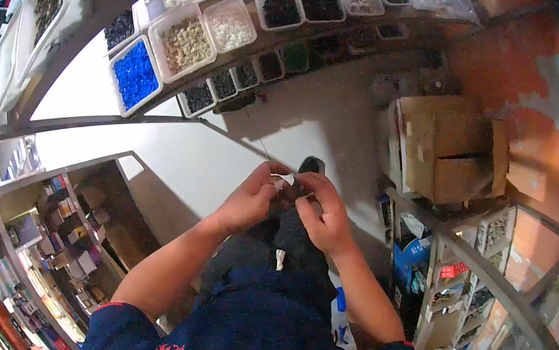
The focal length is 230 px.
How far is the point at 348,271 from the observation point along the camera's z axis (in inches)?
14.24

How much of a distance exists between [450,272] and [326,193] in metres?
0.667

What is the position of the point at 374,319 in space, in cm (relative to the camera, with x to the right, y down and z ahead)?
(17.5, 25.0, 32.2)

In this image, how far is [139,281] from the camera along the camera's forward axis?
0.282 metres

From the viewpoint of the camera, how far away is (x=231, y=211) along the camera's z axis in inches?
13.79

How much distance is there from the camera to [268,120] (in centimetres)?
132.0

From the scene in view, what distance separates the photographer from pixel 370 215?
1344 mm

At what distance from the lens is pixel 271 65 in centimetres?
99.6

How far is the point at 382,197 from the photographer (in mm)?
1203

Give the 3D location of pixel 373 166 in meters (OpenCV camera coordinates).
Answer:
(0.517, -0.054, 1.184)

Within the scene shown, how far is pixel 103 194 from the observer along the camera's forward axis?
3.961 ft

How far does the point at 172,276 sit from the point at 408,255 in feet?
3.685

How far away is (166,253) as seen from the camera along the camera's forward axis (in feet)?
1.050

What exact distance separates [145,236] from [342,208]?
4.499 feet

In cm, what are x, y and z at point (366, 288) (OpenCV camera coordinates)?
(16.1, 20.1, 35.5)
